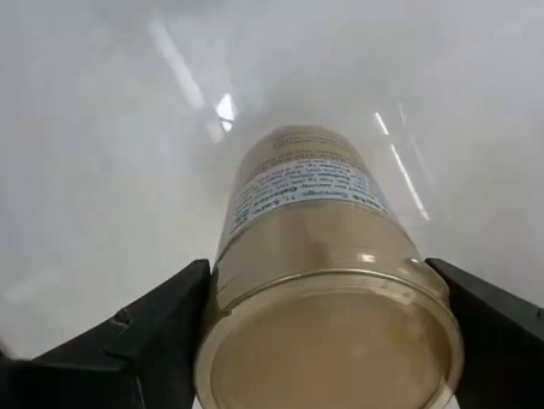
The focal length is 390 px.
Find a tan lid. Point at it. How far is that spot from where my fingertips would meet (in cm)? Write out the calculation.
Where the fingertips would meet: pixel (327, 282), depth ≈ 10.9 cm
Tan lid: pixel (330, 356), depth ≈ 8.1 cm
Ahead = object depth − fingertip depth = 8.1 − 10.9 = -2.8 cm
Right of the fingertips ≈ -0.2 cm
Down from the fingertips ≈ 1.1 cm
Distance = √(ahead² + right² + down²) = √((-2.8)² + (-0.2)² + 1.1²) = 3.0 cm
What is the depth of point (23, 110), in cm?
24.2
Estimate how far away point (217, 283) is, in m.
0.09
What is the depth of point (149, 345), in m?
0.06
